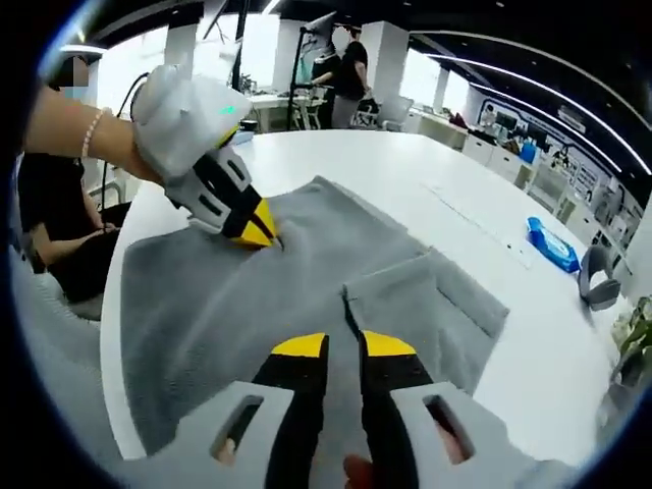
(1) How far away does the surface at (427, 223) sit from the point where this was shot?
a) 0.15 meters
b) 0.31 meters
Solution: b
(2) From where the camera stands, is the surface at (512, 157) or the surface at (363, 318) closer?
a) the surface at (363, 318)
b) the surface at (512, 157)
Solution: a
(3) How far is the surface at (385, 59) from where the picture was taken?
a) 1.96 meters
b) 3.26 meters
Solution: b
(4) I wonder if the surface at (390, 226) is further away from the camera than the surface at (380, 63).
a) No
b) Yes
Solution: a
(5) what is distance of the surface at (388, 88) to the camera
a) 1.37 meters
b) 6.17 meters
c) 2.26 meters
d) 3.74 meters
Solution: d
